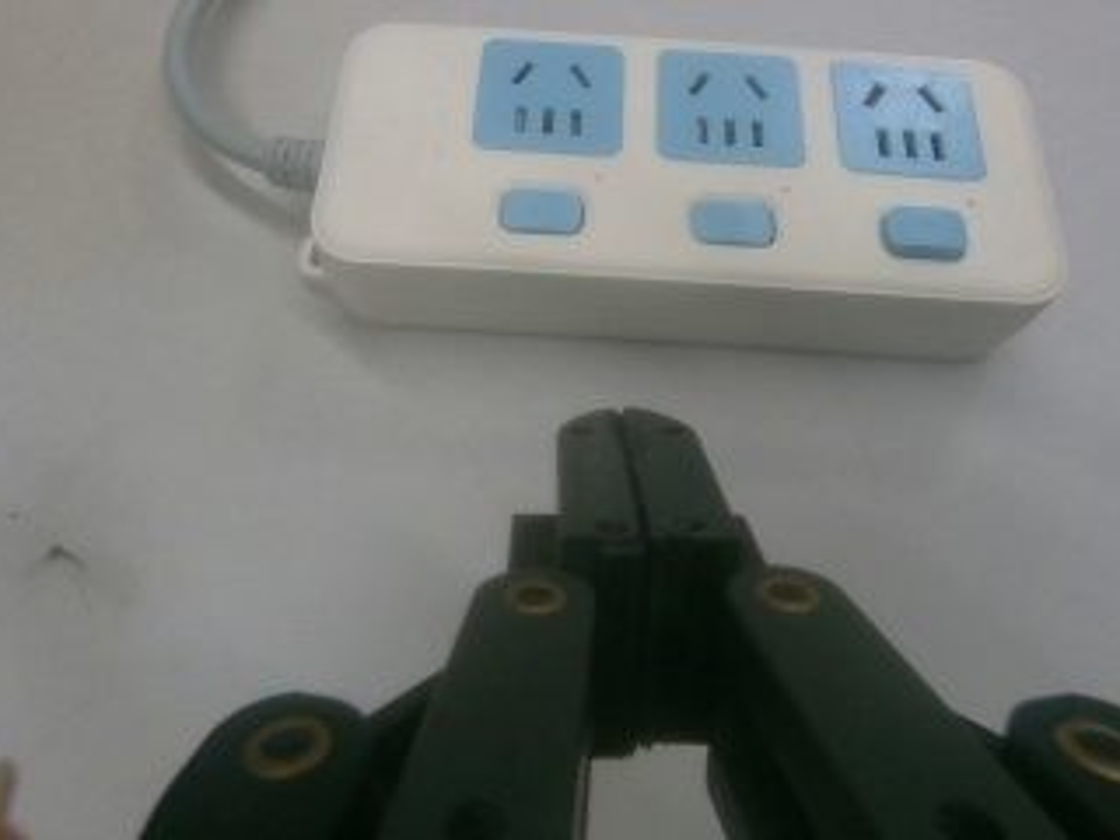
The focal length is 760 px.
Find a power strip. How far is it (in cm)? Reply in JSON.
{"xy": [687, 183], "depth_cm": 16.9}
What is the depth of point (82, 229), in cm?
19.6
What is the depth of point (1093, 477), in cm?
17.9
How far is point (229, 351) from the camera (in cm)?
18.4
